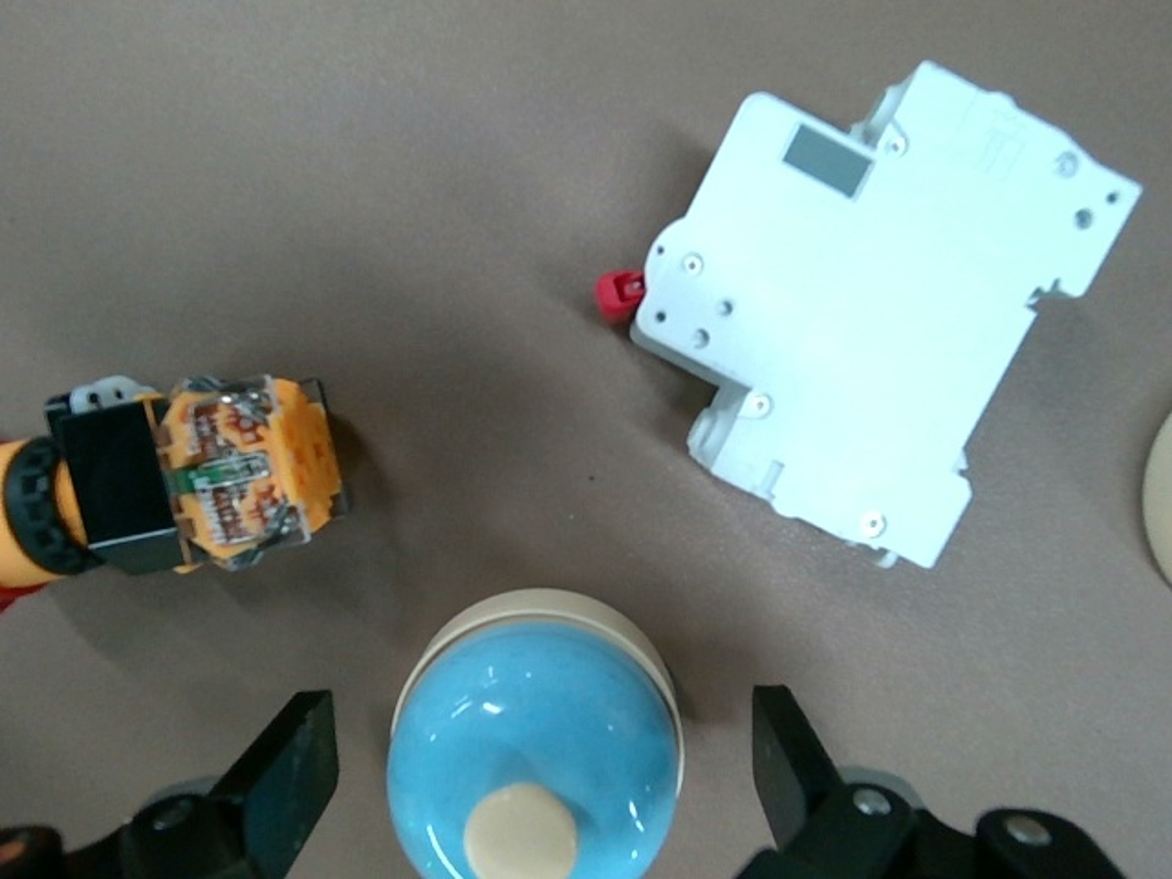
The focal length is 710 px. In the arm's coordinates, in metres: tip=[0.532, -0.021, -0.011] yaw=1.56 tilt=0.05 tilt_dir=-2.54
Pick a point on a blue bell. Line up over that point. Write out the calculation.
Blue bell: pixel (533, 748)
Where the gripper would land: (543, 700)
Gap right in the image ~ 0.001 m
Gap up in the image ~ 0.008 m (measured in the arm's xy plane; from this camera angle, the point appears below the landing spot)
Image right, in the arm's axes = (cos(yaw), sin(yaw)) = (cos(1.56), sin(1.56)) = (0.011, 1.000)
Image up, in the arm's axes = (-sin(yaw), cos(yaw)) = (-1.000, 0.011)
Move = gap right * image right + gap up * image up = 0.001 * (0.011, 1.000) + 0.008 * (-1.000, 0.011) = (-0.008, 0.001) m
New position = tip + move = (0.532, -0.021) + (-0.008, 0.001) = (0.524, -0.020) m
Distance to move = sqrt((-0.008)**2 + 0.001**2) = 0.008 m
Already lined up (within 0.02 m)? 0.008 < 0.02, so yes
